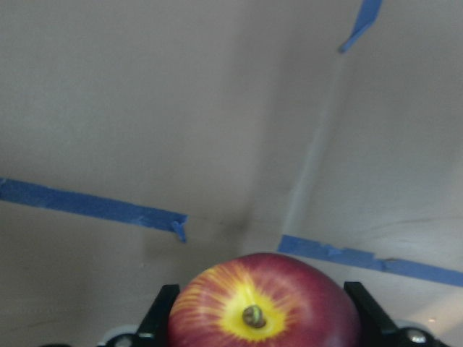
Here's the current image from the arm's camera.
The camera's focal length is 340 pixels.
Query: I need to know whether the red apple is less than 2 cm from the hand's fingertips.
Result: No.
